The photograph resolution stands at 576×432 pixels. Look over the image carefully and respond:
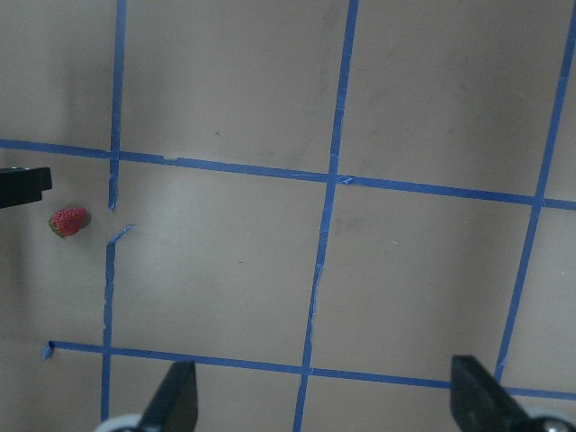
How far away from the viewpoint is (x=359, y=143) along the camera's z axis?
1.517ft

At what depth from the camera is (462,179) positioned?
0.469 metres

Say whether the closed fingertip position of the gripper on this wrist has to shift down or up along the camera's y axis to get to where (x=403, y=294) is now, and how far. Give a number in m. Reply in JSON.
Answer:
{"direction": "down", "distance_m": 0.034}

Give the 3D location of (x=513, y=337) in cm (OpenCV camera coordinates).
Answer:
(27.1, 14.5, 50.5)

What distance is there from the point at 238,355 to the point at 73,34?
406 millimetres

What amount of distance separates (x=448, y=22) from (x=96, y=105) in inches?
15.25

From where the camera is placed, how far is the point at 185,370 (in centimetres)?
13.7

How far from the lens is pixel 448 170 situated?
0.467 metres

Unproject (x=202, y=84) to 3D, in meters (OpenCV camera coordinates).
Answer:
(-0.094, -0.144, 0.451)

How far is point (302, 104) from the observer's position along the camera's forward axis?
455 millimetres

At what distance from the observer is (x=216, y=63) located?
447 mm

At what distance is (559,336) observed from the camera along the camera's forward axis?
504 millimetres

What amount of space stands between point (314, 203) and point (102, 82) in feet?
0.875

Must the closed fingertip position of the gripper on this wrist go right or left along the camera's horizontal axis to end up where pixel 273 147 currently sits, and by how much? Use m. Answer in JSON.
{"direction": "left", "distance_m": 0.030}

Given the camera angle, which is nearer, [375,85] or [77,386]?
[375,85]

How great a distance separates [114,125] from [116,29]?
0.329 feet

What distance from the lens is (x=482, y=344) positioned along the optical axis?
507 mm

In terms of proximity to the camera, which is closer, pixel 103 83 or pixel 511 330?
pixel 103 83

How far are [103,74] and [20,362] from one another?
363 millimetres

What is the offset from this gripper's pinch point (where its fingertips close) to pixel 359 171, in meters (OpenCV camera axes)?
(0.066, -0.109, 0.308)

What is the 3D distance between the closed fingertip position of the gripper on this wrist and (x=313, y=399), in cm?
39.9

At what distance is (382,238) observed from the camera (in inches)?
18.99

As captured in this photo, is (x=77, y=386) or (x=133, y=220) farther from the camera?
(x=77, y=386)

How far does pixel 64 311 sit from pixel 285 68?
1.261 feet

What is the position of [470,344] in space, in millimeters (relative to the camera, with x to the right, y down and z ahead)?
(220, 154, 507)
